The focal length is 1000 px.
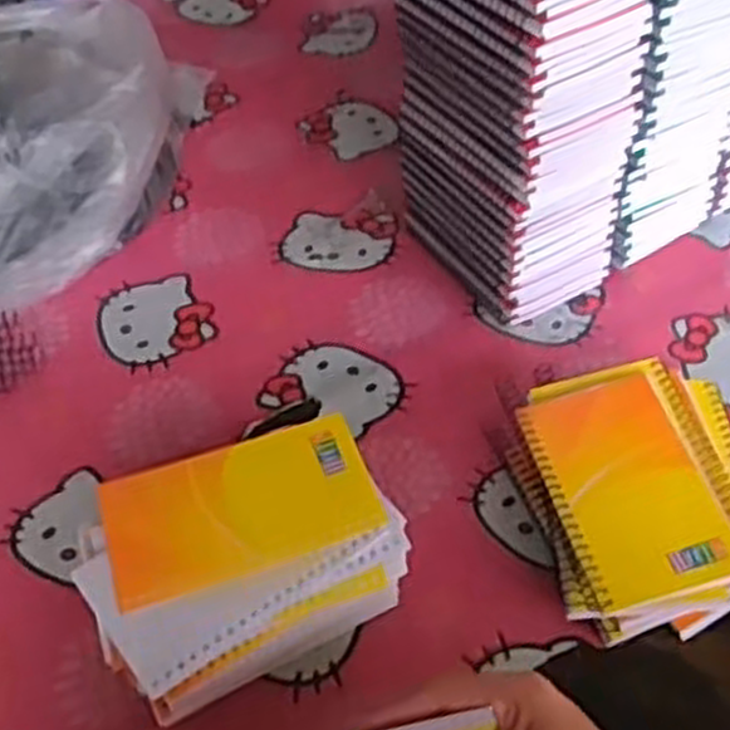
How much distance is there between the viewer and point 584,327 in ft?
2.194

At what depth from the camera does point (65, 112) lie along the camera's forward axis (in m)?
0.714

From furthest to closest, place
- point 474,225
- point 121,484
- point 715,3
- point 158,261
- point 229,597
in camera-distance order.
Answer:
point 158,261 → point 474,225 → point 715,3 → point 121,484 → point 229,597

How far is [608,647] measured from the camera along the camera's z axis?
503 millimetres

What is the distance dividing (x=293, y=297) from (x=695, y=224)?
30.3 centimetres

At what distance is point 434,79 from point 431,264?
0.149 m

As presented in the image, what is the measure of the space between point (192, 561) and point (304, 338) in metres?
0.221

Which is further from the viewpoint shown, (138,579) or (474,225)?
(474,225)

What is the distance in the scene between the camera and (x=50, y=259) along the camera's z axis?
0.685 m

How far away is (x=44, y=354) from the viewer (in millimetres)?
675

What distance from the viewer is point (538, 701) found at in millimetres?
413

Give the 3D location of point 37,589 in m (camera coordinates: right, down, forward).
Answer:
(-0.176, 0.122, 0.562)

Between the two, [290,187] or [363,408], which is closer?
[363,408]

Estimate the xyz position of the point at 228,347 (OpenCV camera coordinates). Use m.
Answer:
(-0.091, -0.012, 0.678)

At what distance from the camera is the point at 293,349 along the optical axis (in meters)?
0.670

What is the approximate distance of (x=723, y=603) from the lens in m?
0.511

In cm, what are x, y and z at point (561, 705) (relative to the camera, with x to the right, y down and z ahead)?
(8.2, 14.3, 41.5)

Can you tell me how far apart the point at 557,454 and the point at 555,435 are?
13mm

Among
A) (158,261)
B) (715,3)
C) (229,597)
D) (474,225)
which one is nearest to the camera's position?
(229,597)

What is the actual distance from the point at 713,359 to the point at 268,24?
1.885 ft

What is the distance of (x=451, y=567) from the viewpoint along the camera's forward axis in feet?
1.802

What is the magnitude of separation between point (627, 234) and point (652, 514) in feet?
0.815

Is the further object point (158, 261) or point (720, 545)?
point (158, 261)
